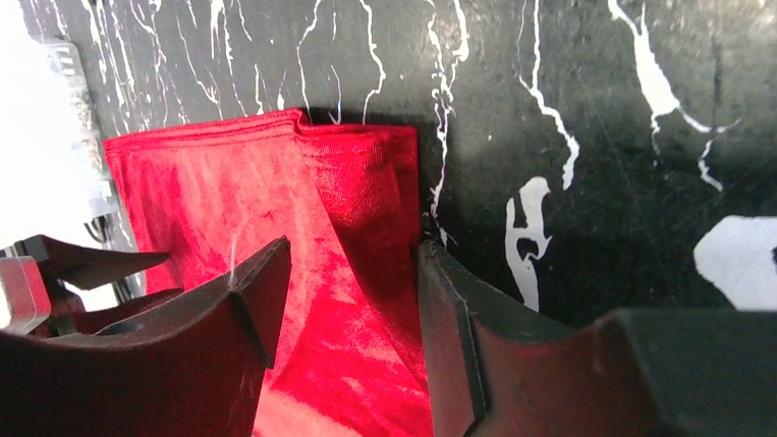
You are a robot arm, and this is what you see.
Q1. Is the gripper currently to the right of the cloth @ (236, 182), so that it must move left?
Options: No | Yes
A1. Yes

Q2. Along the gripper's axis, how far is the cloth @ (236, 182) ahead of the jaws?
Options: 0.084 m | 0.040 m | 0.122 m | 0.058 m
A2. 0.084 m

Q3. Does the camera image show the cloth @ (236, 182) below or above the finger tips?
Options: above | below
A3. above

